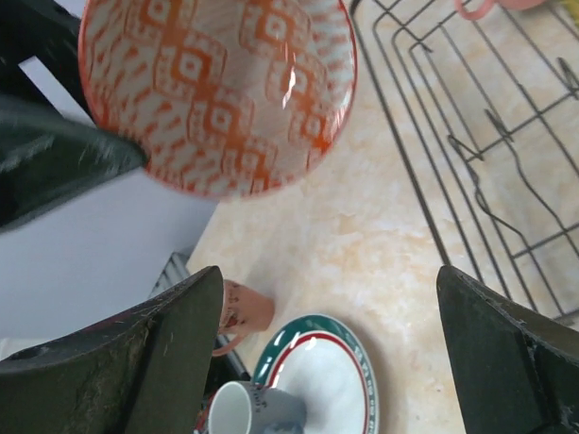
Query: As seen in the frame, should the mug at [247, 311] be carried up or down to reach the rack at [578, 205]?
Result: Up
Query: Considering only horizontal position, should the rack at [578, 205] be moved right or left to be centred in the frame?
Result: Left
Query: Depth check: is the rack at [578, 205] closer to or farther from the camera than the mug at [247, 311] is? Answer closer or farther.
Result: Closer
